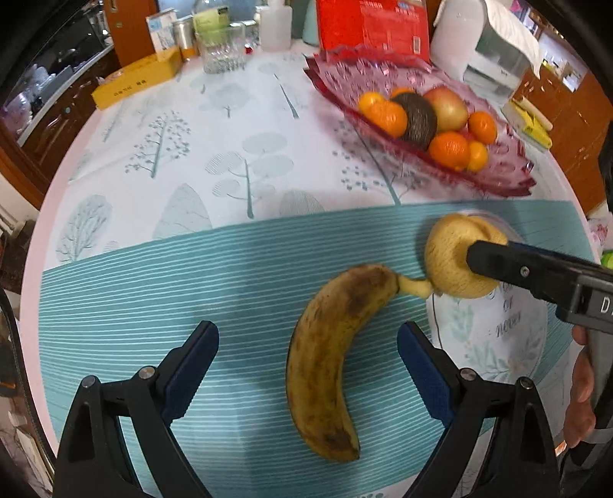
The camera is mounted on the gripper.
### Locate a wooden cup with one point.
I'd need a view that shows the wooden cup, and this one doesn't.

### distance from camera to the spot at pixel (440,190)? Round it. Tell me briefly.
Roughly 21 cm from the viewpoint.

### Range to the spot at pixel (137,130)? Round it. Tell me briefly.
Roughly 22 cm.

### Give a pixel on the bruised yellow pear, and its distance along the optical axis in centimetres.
(452,261), 13 cm

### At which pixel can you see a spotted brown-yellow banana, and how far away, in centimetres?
(329,337), 12 cm

